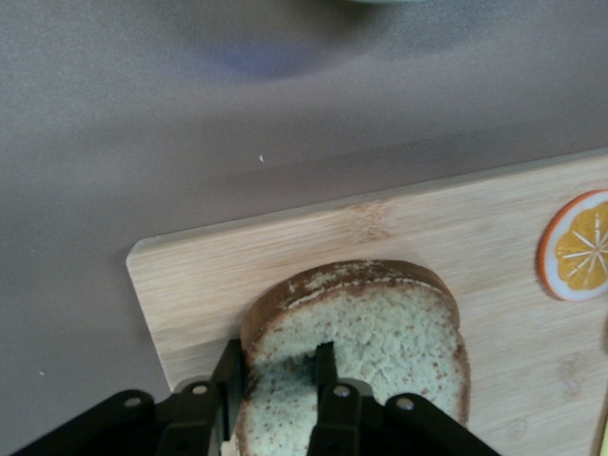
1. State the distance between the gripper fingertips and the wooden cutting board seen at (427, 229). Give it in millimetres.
88
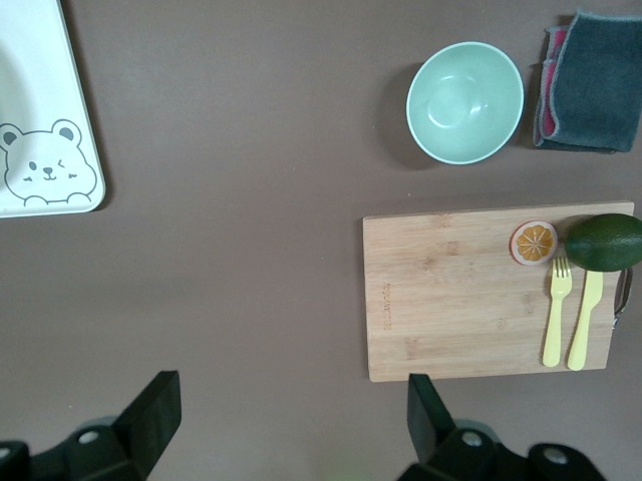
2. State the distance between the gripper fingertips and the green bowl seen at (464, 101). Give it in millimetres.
390
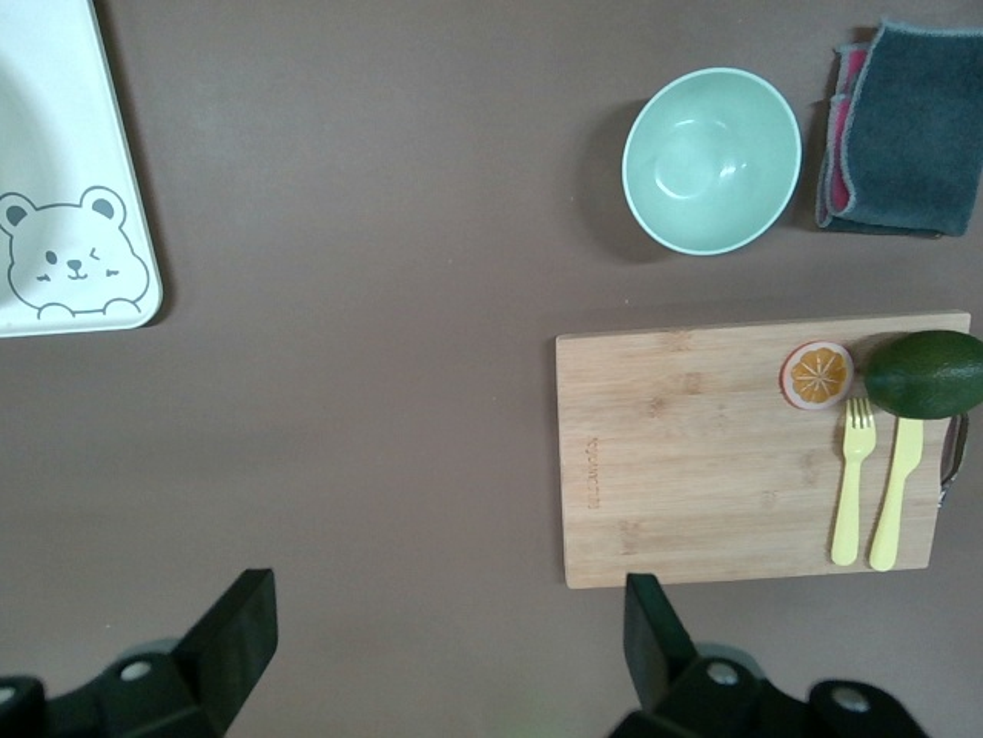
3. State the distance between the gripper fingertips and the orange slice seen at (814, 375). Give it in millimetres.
419
